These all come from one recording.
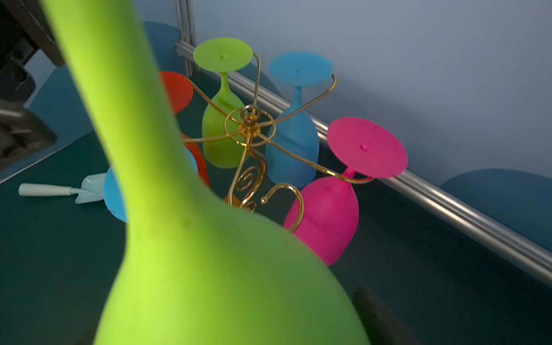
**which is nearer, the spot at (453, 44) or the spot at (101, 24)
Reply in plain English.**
It's the spot at (101, 24).

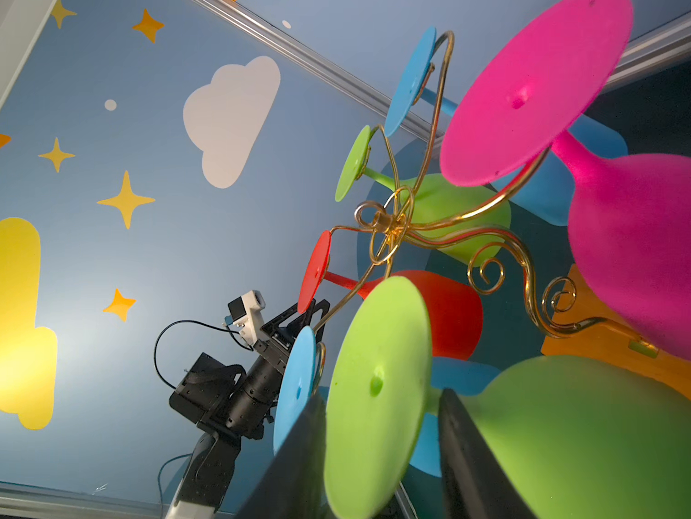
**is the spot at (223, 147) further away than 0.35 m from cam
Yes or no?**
yes

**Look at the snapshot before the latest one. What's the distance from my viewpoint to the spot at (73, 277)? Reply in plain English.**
It's roughly 0.477 m from the lens.

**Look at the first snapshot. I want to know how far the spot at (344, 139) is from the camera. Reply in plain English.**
Roughly 0.278 m.

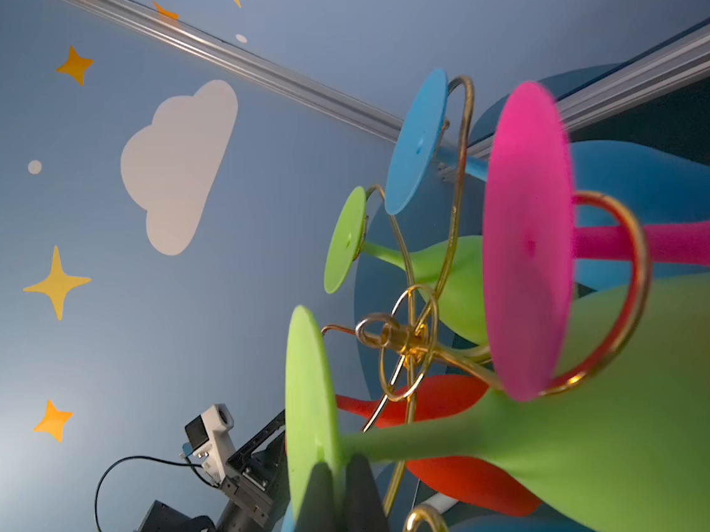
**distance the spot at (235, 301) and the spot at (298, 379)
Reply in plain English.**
Close to 0.679 m.

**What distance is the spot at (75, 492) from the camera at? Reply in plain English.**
I'd say 0.699 m.

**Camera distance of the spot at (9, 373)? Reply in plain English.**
Maybe 0.669 m.

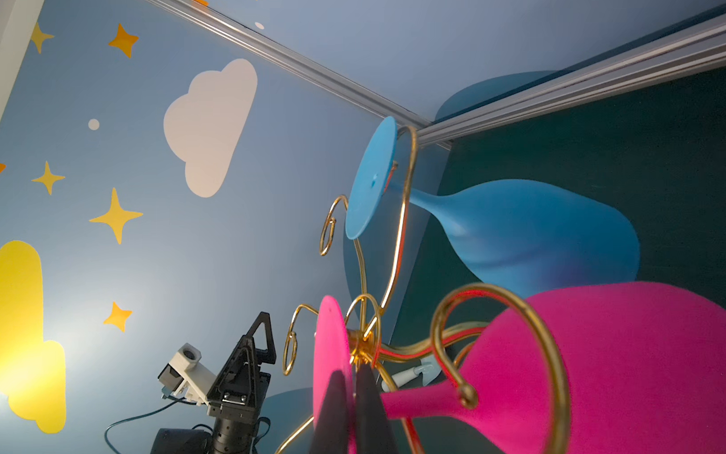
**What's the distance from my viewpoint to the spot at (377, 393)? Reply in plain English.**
Close to 0.083 m.

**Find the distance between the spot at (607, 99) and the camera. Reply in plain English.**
The camera is 0.444 m from the spot at (607, 99).

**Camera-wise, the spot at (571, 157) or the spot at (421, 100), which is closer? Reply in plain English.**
The nearer one is the spot at (571, 157).

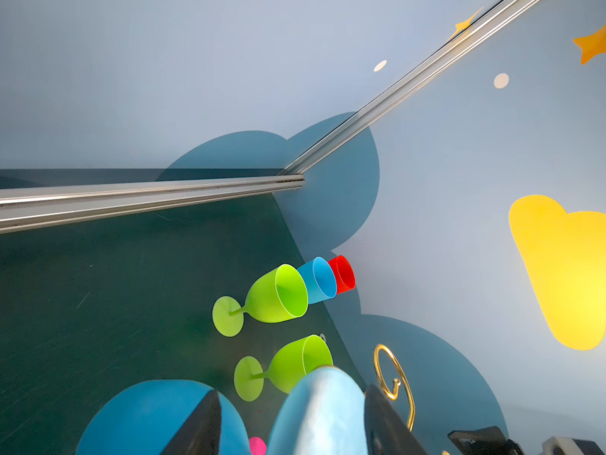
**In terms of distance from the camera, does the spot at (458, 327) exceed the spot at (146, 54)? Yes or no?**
yes

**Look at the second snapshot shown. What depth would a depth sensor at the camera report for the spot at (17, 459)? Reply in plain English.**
0.725 m from the camera.

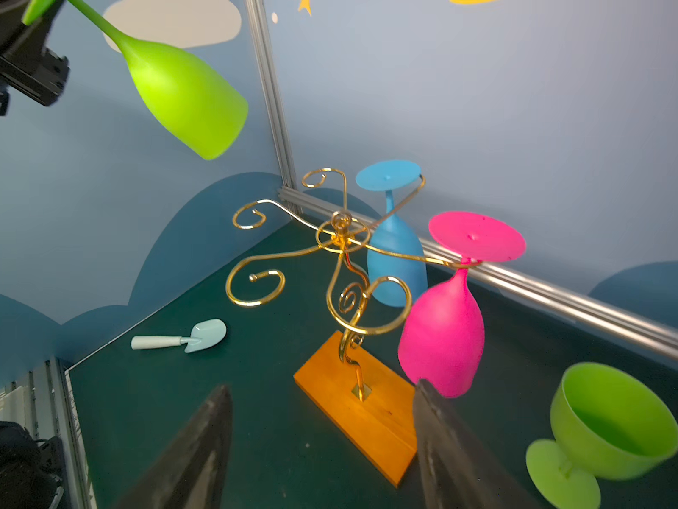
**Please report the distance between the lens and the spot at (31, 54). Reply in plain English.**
I'd say 0.228 m.

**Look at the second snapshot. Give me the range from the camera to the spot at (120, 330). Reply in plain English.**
Approximately 0.735 m.

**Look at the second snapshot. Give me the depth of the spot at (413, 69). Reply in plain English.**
Roughly 0.215 m from the viewpoint.

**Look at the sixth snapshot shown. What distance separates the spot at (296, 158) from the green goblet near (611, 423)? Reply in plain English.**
Straight line: 0.825 m.

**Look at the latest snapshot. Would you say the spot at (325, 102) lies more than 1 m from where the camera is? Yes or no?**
no

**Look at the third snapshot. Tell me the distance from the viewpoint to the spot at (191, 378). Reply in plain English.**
The camera is 0.750 m from the spot at (191, 378).

